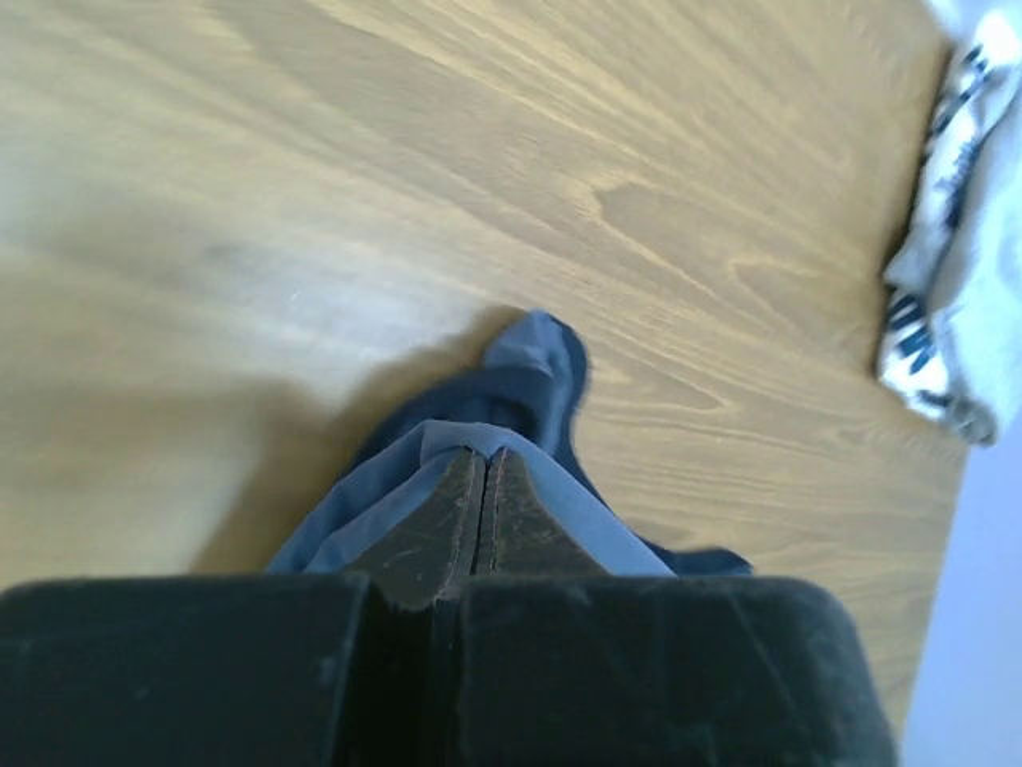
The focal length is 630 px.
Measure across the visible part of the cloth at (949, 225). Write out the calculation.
Physical span ≈ 28.0 cm
Edges: (949, 66), (949, 427)
Apparent span = 427 - 66 = 361 px
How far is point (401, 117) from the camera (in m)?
0.206
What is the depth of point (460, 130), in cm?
22.0
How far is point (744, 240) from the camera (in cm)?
33.1
